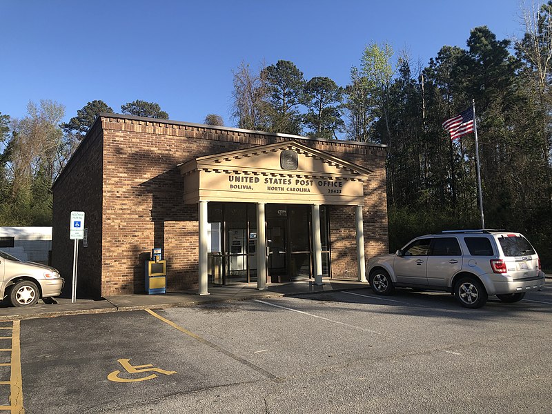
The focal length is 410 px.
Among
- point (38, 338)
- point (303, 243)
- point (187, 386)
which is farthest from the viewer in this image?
point (303, 243)

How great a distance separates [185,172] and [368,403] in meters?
10.3

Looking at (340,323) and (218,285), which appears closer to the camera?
(340,323)

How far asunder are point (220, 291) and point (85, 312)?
14.0 feet

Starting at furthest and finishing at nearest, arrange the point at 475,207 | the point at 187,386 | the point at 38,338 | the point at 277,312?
the point at 475,207, the point at 277,312, the point at 38,338, the point at 187,386

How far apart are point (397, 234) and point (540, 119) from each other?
35.1 feet

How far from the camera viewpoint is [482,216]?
18.6m

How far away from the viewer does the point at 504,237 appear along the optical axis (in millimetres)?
9734

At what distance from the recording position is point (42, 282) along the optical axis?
427 inches

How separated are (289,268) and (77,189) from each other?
9859mm

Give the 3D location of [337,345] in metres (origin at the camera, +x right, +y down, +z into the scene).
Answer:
(1.01, 2.26, 6.77)

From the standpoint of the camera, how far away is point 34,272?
10.8m

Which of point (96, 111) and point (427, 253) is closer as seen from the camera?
point (427, 253)

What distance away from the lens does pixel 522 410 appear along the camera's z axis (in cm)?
404

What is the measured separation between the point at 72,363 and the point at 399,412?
4.56 metres

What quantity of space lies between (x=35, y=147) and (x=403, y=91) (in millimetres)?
37377

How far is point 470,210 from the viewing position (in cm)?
2552

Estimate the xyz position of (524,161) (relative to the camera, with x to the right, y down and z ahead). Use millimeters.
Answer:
(14563, -2686, 24250)

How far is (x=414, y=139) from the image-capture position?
35.3 m

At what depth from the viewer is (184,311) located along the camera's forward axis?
10164mm

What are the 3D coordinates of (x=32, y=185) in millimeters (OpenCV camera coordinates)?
(-24552, -2124, 41812)

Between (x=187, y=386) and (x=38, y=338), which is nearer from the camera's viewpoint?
(x=187, y=386)

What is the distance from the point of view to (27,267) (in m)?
10.7
